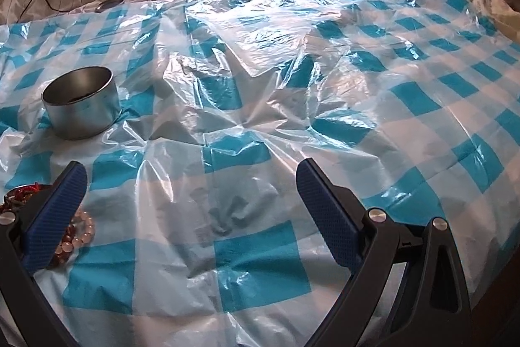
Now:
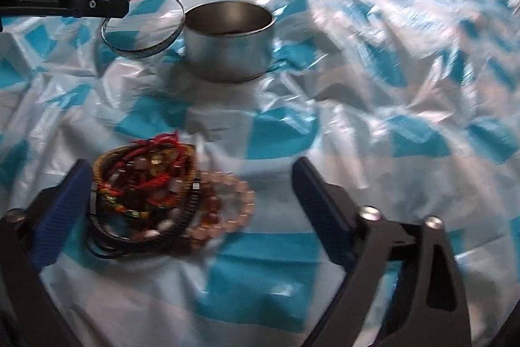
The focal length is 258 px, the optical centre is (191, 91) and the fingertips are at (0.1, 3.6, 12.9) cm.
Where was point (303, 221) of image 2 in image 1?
[126, 232]
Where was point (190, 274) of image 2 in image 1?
[58, 279]
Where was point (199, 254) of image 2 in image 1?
[64, 265]
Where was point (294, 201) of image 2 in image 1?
[120, 219]
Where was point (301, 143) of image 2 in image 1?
[129, 175]
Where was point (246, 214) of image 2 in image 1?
[87, 234]
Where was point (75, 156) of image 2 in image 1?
out of view
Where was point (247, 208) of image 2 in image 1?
[89, 230]
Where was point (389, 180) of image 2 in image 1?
[202, 193]
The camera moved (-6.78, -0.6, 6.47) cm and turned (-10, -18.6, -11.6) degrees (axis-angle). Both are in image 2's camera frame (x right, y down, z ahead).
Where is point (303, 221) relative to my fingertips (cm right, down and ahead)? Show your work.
Match in image 1: (126, 232)
Lens distortion: too large to triangulate
Depth by eye ≈ 11.6 cm
Right of the camera ≈ 6.0 cm
Down from the camera ≈ 6.9 cm
From the fingertips = (right, down, depth) - fingertips = (6.0, 6.9, 11.6) - (0.1, 3.6, 12.9) = (5.9, 3.3, -1.3) cm
If I closed now, would that point be between the fingertips? no
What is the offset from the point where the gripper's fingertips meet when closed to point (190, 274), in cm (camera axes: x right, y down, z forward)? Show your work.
Match in image 1: (58, 279)
Lens distortion: too large to triangulate
Depth by eye ≈ 11.2 cm
Right of the camera ≈ 0.0 cm
Down from the camera ≈ 9.7 cm
From the fingertips = (right, down, depth) - fingertips = (0.0, 9.7, 11.2) - (0.1, 3.6, 12.9) = (-0.1, 6.1, -1.7) cm
If I closed now, would that point be between the fingertips? no
